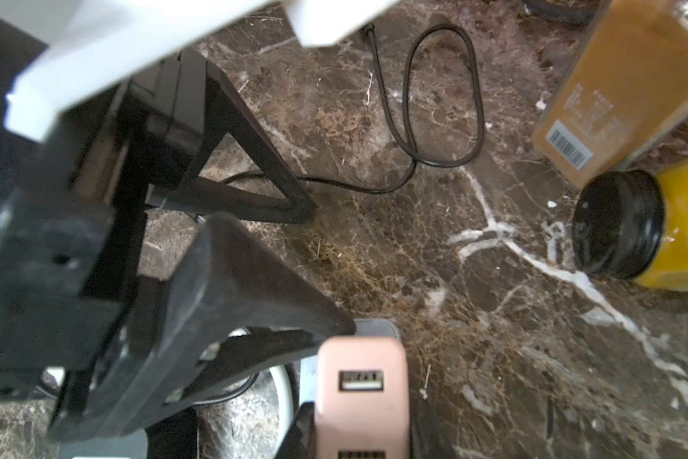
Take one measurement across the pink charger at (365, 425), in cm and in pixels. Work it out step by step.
Physical size: about 2.4 cm
Edges: (315, 425), (409, 425)
Apparent size = 409 - 315 = 94 px
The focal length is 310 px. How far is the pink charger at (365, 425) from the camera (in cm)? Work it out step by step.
Depth = focal length * physical size / apparent size = 310 * 2.4 / 94 = 7.9 cm
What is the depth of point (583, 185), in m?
0.152
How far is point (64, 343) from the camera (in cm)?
6.7
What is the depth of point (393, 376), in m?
0.080
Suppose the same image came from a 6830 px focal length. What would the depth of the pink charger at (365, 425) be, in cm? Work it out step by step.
Depth = focal length * physical size / apparent size = 6830 * 2.4 / 94 = 174.4 cm
